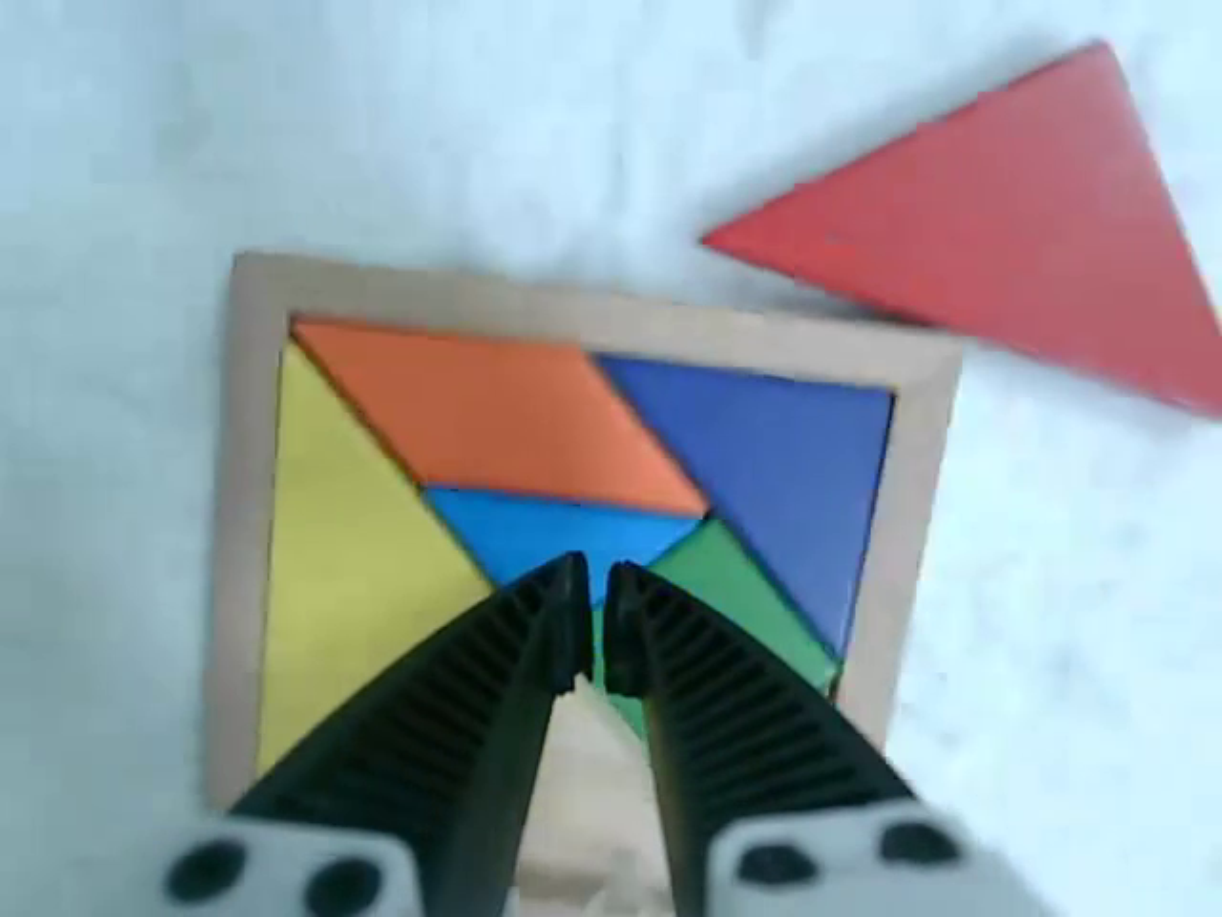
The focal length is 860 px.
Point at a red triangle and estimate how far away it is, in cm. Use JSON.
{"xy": [993, 230], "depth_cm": 14.3}
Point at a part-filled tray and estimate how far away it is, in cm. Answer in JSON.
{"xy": [245, 574], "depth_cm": 15.7}
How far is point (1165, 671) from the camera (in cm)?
16.2
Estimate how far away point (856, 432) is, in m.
0.147
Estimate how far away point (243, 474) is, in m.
0.152
